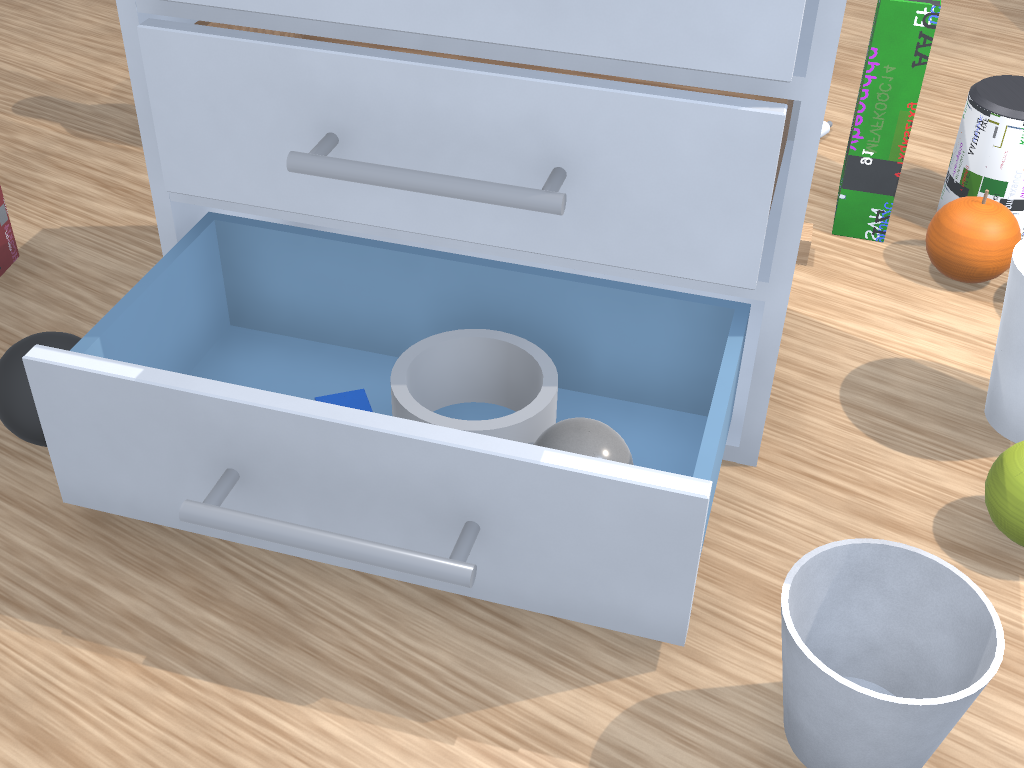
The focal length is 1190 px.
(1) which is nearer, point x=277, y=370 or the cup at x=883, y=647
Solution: cup at x=883, y=647
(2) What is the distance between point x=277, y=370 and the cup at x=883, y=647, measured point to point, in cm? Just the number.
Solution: 38.9
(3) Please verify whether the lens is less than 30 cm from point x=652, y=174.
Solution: no
